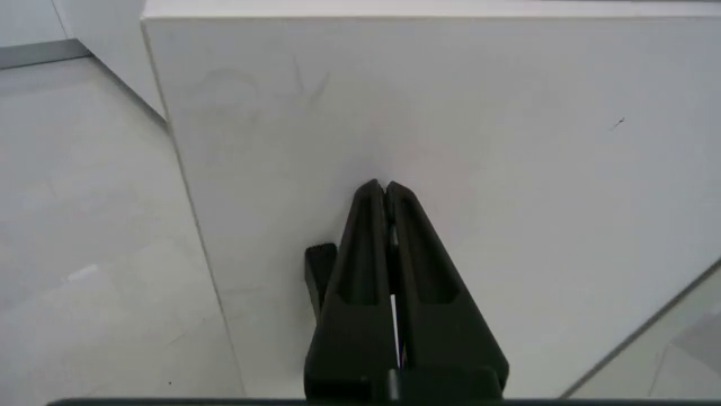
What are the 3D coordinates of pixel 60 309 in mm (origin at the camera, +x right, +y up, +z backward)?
(-605, -205, -721)

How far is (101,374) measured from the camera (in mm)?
667

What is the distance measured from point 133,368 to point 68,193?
0.503m

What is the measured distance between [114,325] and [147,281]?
10.8 cm

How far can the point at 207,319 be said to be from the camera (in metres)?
0.787

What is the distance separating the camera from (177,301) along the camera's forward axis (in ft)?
2.615

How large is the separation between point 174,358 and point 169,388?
5.8cm

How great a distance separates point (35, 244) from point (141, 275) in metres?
0.231

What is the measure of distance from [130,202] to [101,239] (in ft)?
0.370

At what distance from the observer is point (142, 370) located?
68.9 cm

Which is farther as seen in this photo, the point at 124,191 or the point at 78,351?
the point at 124,191

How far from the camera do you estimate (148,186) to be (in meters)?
0.947

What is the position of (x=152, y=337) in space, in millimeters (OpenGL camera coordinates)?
(-426, -265, -734)

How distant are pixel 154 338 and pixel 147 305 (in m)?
0.081

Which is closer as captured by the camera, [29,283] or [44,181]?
[29,283]

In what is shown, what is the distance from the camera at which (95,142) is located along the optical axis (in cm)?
102.1

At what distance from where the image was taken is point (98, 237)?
0.849 m

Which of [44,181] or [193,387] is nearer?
[193,387]

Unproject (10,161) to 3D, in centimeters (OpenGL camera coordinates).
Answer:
(-89.4, 11.4, -91.2)

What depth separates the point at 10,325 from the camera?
665 millimetres

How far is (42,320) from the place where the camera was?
27.37 inches
